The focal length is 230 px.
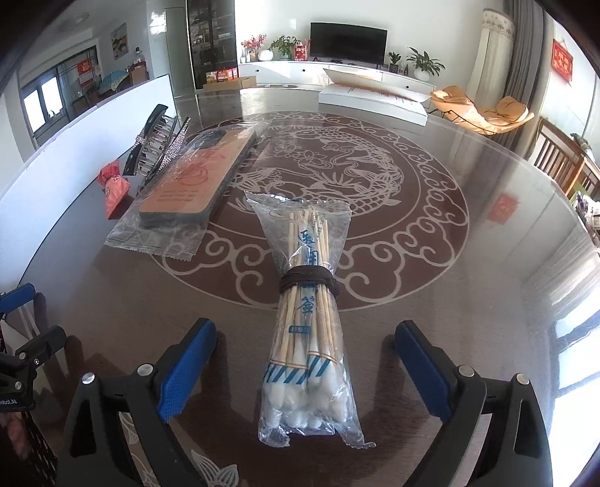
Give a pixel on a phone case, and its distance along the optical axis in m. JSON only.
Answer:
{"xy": [191, 184], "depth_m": 0.180}

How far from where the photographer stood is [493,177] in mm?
246

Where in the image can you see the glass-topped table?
(487, 281)

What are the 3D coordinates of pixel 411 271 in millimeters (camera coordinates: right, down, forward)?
(73, 9, 144)

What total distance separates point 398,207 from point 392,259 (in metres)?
0.06

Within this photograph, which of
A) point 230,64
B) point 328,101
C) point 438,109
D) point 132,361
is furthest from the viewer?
point 230,64

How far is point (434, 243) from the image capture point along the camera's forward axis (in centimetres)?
16.0

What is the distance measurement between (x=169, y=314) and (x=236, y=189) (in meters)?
0.12

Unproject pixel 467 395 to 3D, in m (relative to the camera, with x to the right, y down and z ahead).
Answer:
(0.053, 0.045, 0.051)

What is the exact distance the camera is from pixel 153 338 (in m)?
0.11

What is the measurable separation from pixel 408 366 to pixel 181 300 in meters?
0.13

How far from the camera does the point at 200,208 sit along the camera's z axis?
161 mm

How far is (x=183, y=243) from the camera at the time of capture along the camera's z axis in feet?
0.50

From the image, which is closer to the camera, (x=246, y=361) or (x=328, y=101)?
(x=246, y=361)

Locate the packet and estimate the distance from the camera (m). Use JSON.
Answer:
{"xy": [114, 187], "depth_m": 0.170}

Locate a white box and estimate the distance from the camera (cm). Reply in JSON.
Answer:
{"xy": [371, 100], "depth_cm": 33.8}

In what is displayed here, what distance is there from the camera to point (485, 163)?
0.27 m

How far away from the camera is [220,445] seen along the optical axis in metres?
0.08

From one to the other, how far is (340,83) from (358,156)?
30.7cm

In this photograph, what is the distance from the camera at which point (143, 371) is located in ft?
0.20

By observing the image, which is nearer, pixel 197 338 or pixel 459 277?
pixel 197 338
